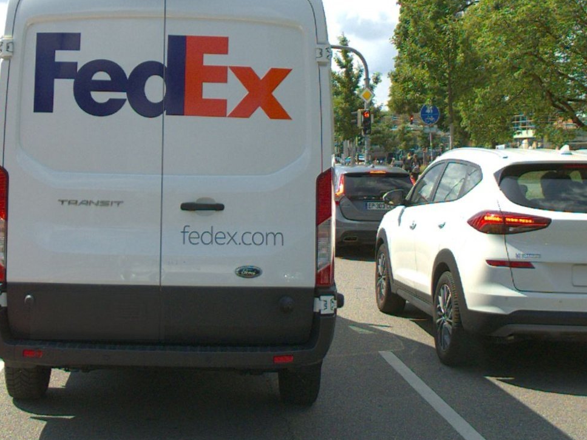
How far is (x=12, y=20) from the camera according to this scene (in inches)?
206

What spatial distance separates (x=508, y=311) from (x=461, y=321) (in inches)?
18.7

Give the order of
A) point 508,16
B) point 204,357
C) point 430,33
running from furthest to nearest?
point 508,16 → point 430,33 → point 204,357

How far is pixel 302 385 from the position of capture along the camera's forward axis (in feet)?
17.8

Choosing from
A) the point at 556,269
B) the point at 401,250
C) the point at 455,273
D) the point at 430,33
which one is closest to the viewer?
the point at 556,269

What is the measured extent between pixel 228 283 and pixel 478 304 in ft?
8.65

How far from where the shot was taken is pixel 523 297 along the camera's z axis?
23.3 feet

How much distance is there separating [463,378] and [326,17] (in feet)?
9.97

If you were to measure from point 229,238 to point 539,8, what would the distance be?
31.9 meters

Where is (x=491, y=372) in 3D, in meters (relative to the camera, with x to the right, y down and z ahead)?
(1.43, 1.05, 7.40)

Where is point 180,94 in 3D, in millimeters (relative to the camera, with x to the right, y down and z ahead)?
(-611, -647, 5273)

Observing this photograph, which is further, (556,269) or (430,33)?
(430,33)

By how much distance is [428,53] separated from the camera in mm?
21793

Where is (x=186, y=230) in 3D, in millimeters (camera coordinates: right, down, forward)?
(-576, 54, 5257)

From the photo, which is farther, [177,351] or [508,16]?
[508,16]

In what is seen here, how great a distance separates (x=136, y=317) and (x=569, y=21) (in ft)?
103

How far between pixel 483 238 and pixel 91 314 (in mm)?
3271

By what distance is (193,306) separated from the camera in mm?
5218

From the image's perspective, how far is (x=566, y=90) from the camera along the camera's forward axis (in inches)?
1484

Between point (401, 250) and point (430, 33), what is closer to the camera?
point (401, 250)

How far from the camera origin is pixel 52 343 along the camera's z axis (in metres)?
5.18

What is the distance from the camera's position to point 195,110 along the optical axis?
17.2 feet

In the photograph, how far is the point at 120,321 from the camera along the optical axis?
17.1 feet
